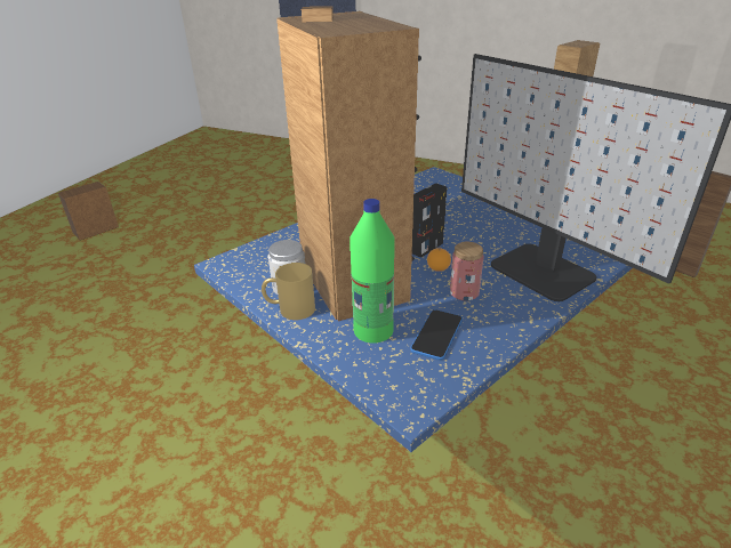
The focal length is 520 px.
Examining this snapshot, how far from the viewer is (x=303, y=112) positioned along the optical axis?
1041 millimetres

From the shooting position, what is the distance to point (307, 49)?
923mm

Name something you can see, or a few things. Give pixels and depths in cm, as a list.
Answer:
- block (318,14): 100.3 cm
- bottle (372,275): 102.7 cm
- monitor (588,168): 112.5 cm
- mug (292,293): 115.3 cm

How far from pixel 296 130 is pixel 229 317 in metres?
1.26

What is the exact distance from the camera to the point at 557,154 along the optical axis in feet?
3.85

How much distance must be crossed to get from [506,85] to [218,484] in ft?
4.40

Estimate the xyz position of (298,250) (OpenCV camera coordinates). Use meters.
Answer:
(-0.156, -0.055, 1.222)

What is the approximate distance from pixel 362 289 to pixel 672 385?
4.513 ft

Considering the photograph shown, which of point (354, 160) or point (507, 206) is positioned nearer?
point (354, 160)

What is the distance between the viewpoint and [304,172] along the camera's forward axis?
1142 mm

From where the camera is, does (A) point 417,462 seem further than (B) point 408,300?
Yes

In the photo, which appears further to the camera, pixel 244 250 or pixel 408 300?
pixel 244 250

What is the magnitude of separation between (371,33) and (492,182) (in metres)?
0.59

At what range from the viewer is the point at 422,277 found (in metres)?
1.33

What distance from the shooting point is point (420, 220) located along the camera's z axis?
53.06 inches

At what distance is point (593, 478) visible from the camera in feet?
5.02

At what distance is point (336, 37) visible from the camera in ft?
2.85

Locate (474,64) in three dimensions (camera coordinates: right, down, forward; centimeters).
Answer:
(26.5, -50.8, 127.2)
